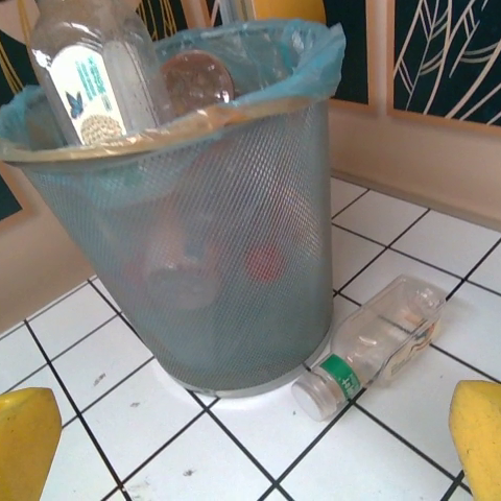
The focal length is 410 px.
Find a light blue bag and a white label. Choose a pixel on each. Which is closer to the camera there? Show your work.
Light blue bag: at (222, 240), depth ≈ 27.5 cm
White label: at (92, 73), depth ≈ 21.3 cm
Depths: 21.3 < 27.5
Answer: white label
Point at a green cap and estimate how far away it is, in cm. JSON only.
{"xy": [339, 375], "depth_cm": 35.3}
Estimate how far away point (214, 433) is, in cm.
38.6
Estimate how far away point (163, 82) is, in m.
0.24
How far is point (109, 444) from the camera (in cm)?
40.0
